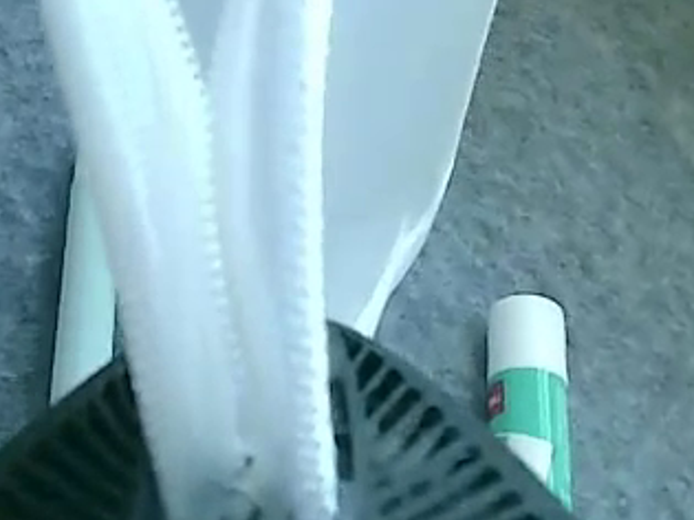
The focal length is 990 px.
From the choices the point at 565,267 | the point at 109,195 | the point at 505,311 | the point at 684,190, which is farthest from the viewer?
the point at 684,190

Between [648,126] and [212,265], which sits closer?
[212,265]

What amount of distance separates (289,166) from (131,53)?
0.059 feet

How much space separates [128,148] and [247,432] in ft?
0.105

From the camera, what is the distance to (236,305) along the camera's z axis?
9.4 centimetres

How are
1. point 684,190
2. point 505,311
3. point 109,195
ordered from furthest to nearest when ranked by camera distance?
point 684,190, point 505,311, point 109,195

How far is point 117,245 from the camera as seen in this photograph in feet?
0.287

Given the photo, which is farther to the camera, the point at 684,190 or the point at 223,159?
the point at 684,190

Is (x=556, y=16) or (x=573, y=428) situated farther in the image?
(x=556, y=16)

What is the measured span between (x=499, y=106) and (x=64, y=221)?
0.518 ft

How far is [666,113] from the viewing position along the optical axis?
37.2 cm

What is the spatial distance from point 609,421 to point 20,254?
16.3cm

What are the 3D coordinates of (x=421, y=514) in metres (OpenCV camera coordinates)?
(0.007, 0.023, 0.093)

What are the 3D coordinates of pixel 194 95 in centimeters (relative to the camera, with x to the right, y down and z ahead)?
(-1.3, -1.4, 8.6)

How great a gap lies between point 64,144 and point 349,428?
0.551 feet

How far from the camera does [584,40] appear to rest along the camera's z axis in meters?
0.375

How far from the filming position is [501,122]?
32.9 cm

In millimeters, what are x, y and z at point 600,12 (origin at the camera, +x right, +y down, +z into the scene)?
(101, -99, 390)

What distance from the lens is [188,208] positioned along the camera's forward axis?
8.8 centimetres

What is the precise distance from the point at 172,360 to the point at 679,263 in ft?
0.881

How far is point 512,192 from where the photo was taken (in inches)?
12.33

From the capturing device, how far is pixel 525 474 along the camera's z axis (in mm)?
98

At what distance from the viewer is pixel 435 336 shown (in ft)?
0.889
